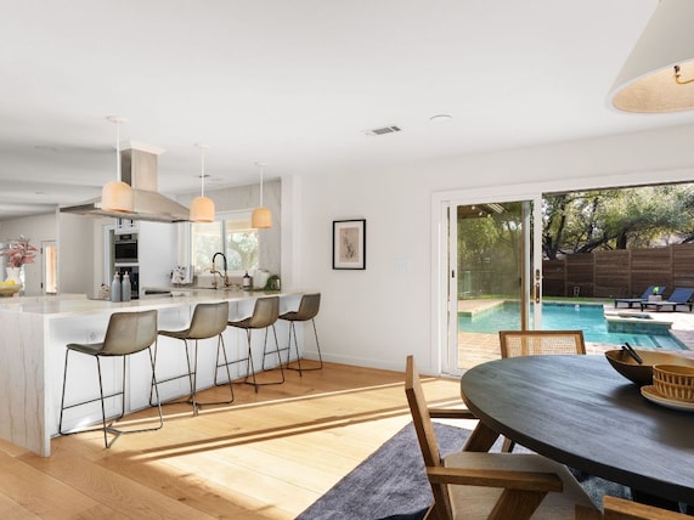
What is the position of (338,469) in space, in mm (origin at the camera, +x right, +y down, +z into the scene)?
(-51, 1266, 2662)

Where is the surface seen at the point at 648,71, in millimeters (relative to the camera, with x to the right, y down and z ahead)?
(730, -458, 1071)

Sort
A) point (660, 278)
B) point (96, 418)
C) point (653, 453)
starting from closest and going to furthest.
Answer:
point (653, 453) → point (96, 418) → point (660, 278)

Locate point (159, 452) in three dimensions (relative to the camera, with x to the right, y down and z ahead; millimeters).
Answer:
(-1228, 1264, 2888)

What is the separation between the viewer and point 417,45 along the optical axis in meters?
2.34

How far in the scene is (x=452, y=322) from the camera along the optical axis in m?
4.80

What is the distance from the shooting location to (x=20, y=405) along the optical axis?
9.88 ft

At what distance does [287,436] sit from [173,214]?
250 cm

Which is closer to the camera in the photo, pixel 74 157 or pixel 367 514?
pixel 367 514

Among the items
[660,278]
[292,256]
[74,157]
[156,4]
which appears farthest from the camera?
[660,278]

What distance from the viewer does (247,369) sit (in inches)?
192

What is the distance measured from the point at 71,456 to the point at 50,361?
24.6 inches

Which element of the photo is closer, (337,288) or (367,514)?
(367,514)

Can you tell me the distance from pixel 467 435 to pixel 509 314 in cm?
184

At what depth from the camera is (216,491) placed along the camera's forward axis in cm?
240

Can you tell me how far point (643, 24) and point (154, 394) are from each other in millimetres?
4244

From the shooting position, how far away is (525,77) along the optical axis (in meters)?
2.75

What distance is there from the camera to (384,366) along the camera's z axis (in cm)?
514

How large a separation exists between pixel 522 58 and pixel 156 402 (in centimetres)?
386

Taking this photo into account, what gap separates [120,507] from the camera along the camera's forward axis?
2.23m

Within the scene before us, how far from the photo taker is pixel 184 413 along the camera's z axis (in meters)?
3.66

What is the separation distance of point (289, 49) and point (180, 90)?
97 centimetres

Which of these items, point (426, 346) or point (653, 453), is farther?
point (426, 346)
